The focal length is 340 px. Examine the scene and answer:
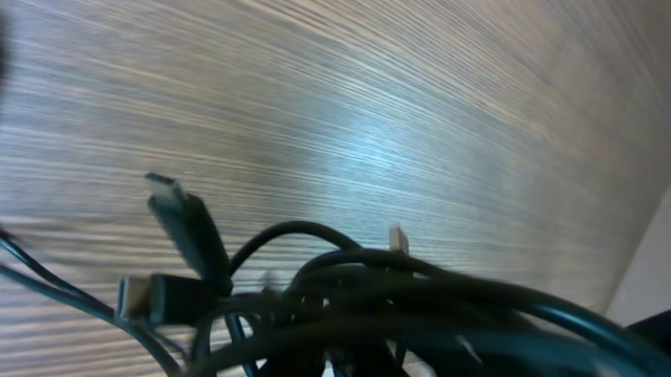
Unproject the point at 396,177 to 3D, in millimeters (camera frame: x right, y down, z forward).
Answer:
(46, -9, 260)

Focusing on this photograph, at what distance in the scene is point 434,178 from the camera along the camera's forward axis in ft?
0.929

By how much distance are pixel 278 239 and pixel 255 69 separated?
10.5 cm

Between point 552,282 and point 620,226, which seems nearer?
point 552,282

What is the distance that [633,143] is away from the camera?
0.490 m

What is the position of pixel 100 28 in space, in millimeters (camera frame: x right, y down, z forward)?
(-100, -68, 142)

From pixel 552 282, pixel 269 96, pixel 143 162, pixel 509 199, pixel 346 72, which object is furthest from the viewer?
pixel 552 282

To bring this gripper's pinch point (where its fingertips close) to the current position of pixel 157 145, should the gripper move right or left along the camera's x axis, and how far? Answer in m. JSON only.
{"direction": "left", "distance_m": 0.087}

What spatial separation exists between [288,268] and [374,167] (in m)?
0.093

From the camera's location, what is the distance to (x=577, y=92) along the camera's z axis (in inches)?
14.27

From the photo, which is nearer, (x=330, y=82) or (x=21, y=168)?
(x=21, y=168)

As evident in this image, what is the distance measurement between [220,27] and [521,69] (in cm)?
26.0

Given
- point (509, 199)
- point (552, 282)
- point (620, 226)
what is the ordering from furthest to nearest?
point (620, 226) → point (552, 282) → point (509, 199)

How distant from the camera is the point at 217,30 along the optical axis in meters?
0.165

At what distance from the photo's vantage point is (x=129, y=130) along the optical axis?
0.159 metres

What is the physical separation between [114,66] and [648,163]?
73.2 cm

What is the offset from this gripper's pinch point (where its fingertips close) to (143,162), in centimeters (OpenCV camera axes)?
(-9.4, -4.7, 7.1)

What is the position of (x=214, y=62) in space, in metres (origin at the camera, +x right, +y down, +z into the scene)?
(-0.061, -0.064, 0.169)

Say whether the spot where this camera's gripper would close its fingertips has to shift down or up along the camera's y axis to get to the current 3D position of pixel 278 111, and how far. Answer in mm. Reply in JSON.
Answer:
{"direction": "up", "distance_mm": 78}

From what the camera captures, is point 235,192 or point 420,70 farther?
point 420,70

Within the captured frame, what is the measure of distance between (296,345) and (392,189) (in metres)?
0.207

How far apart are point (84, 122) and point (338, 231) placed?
16.1 centimetres

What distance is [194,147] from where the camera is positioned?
176 millimetres

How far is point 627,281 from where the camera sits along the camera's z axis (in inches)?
26.88

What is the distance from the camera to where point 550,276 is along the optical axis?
1.589 feet

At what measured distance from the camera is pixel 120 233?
0.559 feet

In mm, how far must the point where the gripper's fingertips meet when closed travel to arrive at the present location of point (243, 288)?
140
